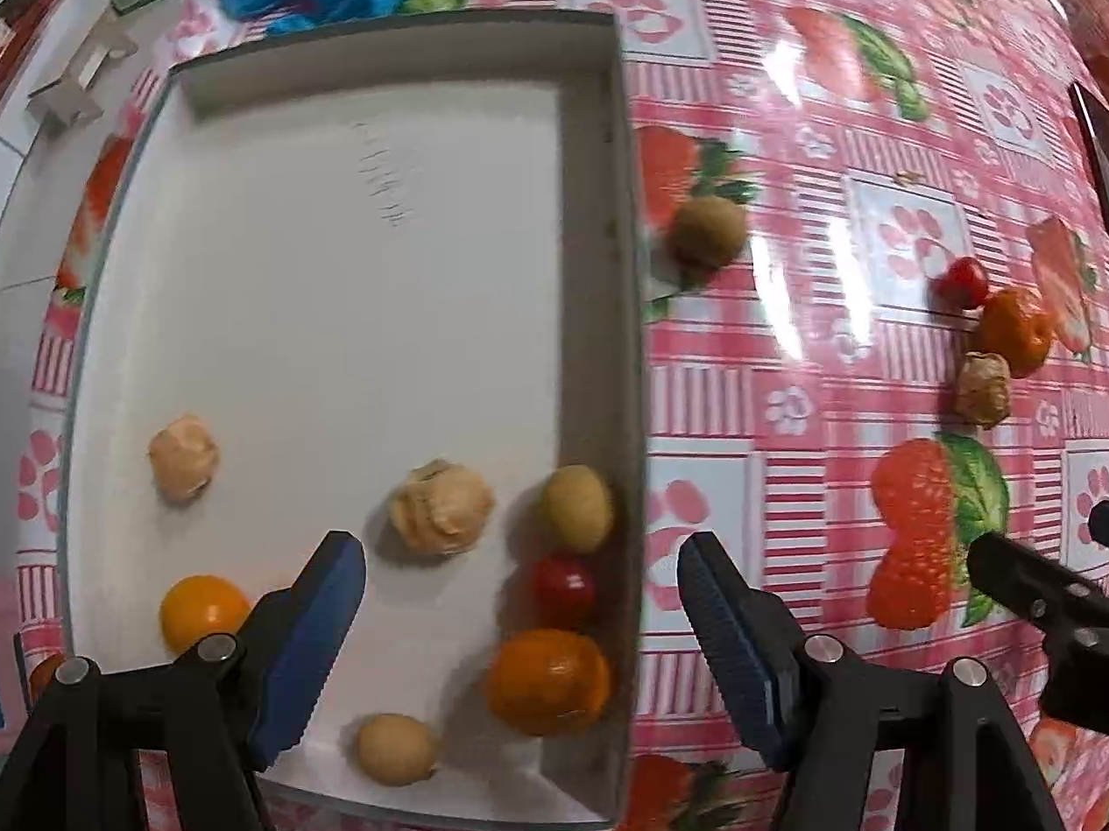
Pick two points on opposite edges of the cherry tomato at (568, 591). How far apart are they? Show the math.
Physical size ≈ 1.8 cm
Edge pixels: (533, 591), (595, 591)
Apparent size = 595 - 533 = 62 px
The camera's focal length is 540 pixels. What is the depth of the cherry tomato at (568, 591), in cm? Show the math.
Depth = focal length * physical size / apparent size = 540 * 1.8 / 62 = 15.7 cm
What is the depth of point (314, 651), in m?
0.083
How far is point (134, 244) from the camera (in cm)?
18.9
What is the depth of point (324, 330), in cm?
19.0
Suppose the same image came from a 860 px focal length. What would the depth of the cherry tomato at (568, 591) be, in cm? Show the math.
Depth = focal length * physical size / apparent size = 860 * 1.8 / 62 = 25.0 cm
